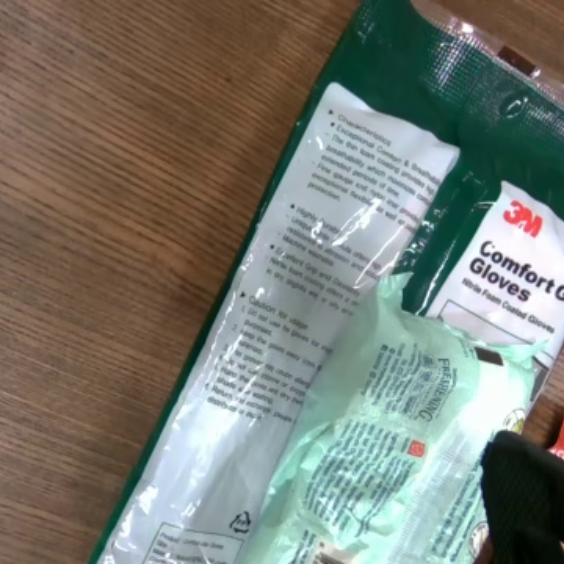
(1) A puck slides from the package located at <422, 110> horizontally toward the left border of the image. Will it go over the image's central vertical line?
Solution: yes
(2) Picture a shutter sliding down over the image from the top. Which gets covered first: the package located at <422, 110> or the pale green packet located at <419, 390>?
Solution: the package
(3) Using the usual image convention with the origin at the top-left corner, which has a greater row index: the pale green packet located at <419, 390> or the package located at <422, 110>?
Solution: the pale green packet
